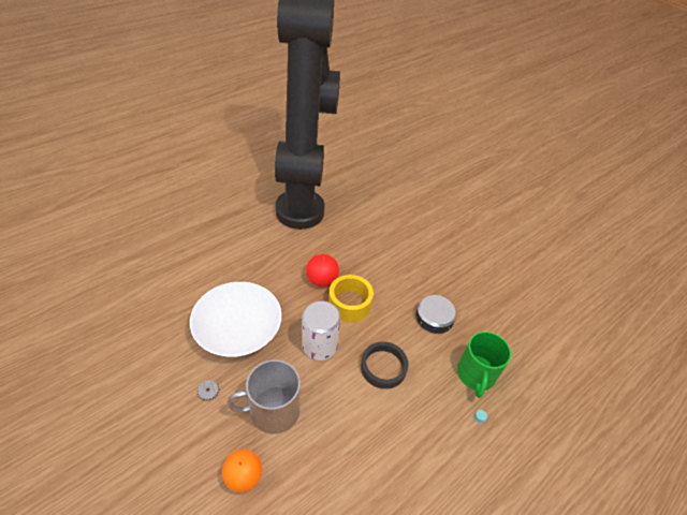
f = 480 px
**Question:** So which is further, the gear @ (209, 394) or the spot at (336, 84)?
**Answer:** the spot at (336, 84)

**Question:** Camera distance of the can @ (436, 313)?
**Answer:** 40.3 inches

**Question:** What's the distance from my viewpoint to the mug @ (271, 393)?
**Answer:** 35.9 inches

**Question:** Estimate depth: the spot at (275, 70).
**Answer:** 69.2 inches

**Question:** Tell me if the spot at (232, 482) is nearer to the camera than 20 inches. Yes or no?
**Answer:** no

